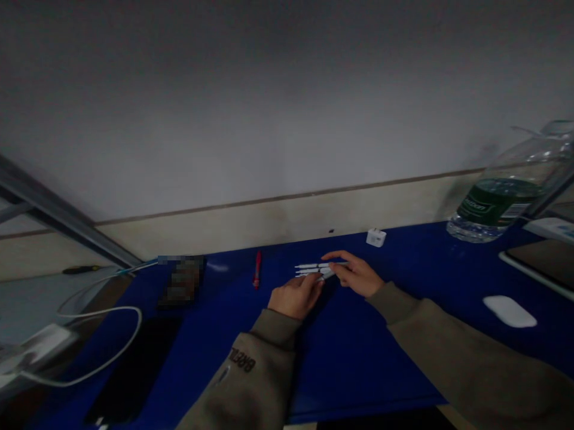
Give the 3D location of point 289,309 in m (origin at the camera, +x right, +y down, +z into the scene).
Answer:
(0.005, 0.208, 0.318)

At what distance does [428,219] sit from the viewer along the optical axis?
53.4 centimetres

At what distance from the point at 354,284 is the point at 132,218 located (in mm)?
526

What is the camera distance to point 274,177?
427 millimetres

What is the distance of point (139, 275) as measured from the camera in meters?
0.55

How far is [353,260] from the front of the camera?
365 mm

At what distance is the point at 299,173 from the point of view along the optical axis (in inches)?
16.78

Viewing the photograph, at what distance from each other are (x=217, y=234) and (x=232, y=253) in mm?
82

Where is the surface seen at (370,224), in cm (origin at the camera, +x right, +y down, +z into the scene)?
(23.9, 3.4, 54.6)

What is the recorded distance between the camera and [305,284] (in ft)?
1.12

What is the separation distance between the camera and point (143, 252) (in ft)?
1.92

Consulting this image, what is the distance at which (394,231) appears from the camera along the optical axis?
1.802 feet

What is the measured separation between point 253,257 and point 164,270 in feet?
0.82

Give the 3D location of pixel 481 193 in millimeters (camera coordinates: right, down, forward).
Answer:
(411, -59, 395)

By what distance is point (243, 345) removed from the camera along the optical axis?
292mm

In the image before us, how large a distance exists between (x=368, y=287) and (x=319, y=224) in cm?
25.8

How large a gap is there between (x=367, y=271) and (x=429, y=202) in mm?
343

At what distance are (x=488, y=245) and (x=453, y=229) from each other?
89 mm
